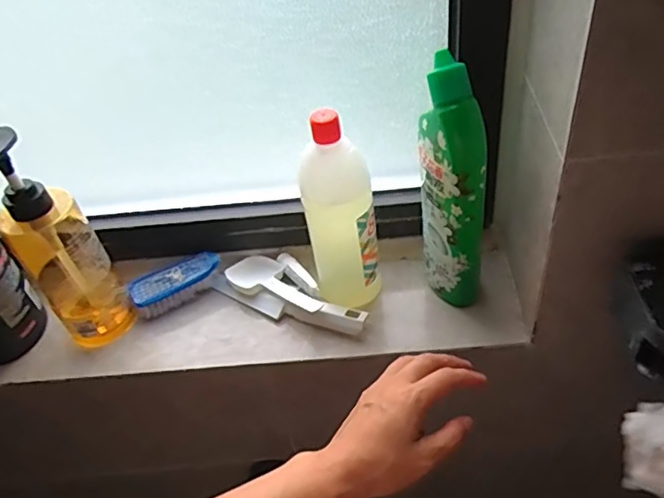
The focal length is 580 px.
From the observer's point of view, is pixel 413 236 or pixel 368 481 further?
pixel 413 236

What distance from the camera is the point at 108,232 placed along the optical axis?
0.613 meters

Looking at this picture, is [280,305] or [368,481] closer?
[368,481]

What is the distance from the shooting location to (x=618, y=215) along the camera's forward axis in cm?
41.0

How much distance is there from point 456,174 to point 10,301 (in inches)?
16.93

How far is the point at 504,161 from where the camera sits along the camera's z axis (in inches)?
21.53

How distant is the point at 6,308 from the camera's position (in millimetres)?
558

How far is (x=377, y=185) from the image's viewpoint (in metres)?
0.596

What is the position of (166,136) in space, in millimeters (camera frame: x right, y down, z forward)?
(-177, -121, 633)

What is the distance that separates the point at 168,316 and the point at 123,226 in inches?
4.16

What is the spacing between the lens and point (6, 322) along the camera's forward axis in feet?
1.842

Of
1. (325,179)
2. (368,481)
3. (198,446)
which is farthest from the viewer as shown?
(198,446)

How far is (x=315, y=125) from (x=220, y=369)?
253mm

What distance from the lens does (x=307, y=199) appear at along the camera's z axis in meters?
0.506

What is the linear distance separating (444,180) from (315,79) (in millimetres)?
154

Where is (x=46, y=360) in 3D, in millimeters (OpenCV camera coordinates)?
(-283, 111, 587)

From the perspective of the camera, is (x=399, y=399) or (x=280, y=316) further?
(x=280, y=316)

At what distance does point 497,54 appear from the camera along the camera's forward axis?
1.565ft

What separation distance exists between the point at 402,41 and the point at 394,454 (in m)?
0.333

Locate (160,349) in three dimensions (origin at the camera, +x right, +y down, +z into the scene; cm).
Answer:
(-16.7, 9.9, 57.3)

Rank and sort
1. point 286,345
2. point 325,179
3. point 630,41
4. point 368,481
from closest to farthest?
point 630,41
point 368,481
point 325,179
point 286,345

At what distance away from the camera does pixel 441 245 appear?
53.0cm

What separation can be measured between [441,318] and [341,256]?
124mm
